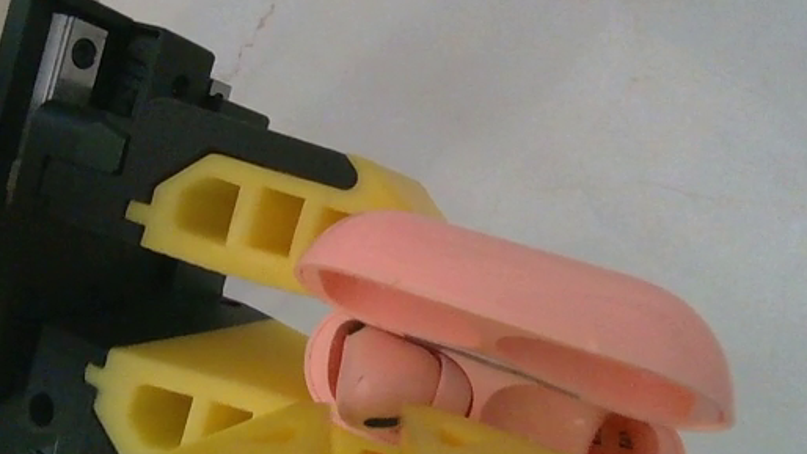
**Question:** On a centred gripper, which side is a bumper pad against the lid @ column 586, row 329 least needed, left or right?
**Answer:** left

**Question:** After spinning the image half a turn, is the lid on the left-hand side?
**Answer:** yes

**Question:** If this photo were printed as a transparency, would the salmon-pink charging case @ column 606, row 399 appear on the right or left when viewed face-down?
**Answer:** left

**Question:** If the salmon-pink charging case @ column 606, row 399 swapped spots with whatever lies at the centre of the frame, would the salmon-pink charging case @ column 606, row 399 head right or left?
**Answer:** left

